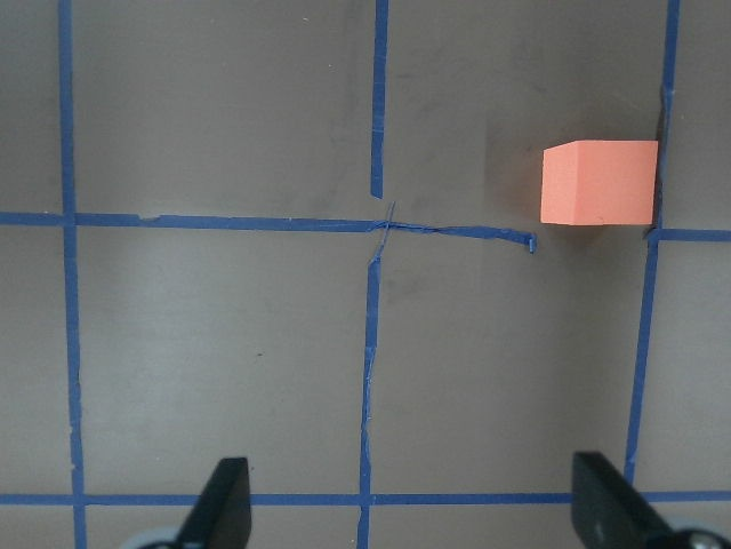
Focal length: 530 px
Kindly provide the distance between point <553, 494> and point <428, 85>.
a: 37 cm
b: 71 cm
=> a
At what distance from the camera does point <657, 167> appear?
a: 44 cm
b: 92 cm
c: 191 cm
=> a
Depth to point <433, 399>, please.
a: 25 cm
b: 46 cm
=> b
